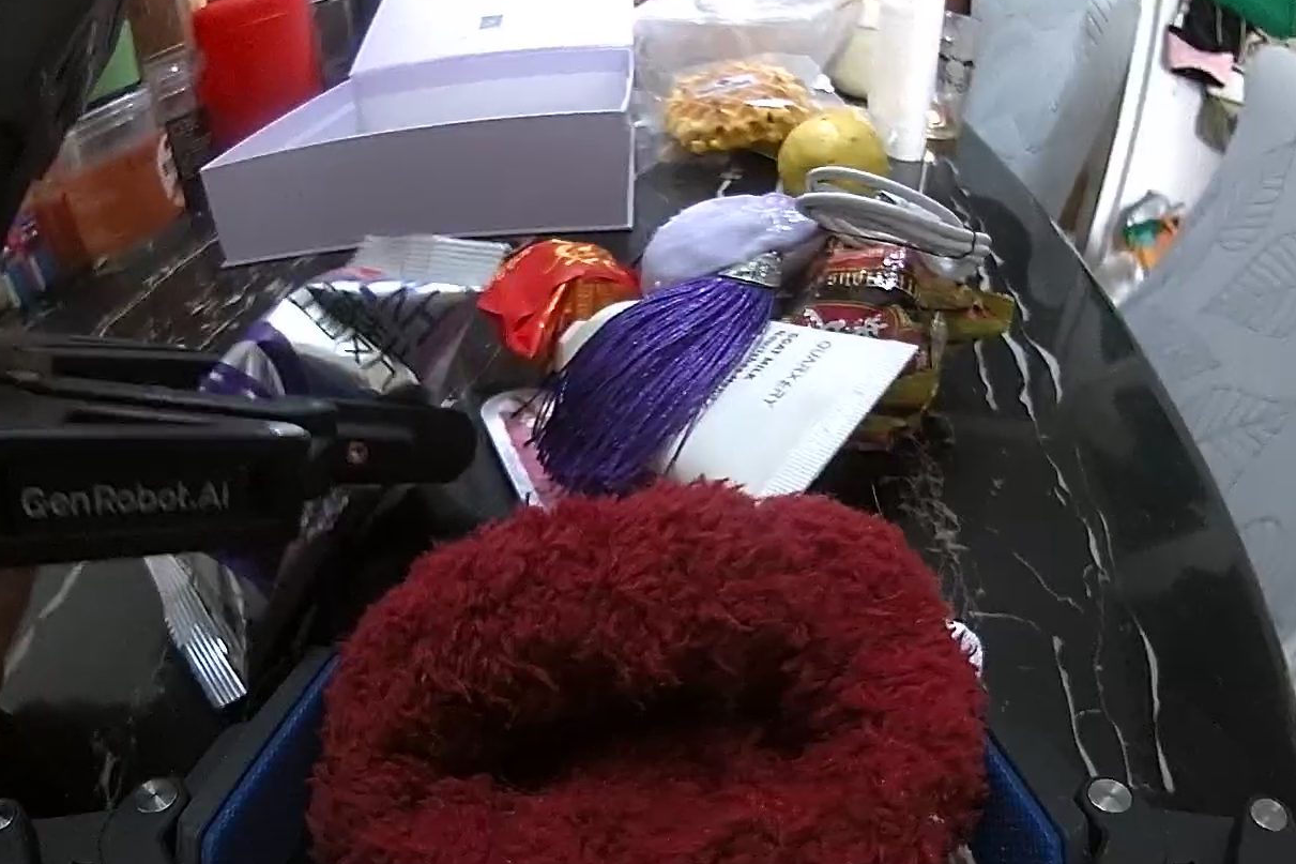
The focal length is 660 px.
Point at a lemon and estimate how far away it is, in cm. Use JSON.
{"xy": [839, 135], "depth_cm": 26.7}
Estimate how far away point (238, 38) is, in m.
0.342
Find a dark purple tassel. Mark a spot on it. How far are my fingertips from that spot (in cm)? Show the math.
Where the fingertips would meet: pixel (637, 640), depth ≈ 12.9 cm
Dark purple tassel: pixel (649, 372), depth ≈ 15.0 cm
Forward = object depth − fingertip depth = 15.0 − 12.9 = 2.1 cm
Right of the fingertips ≈ 0.3 cm
Down from the fingertips ≈ -5.6 cm
Total distance = √(forward² + right² + down²) = √(2.1² + 0.3² + (-5.6)²) = 6.0 cm
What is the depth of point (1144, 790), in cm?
10.0
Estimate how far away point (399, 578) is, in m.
0.152
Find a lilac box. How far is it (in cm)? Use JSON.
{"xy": [483, 101], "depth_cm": 43.6}
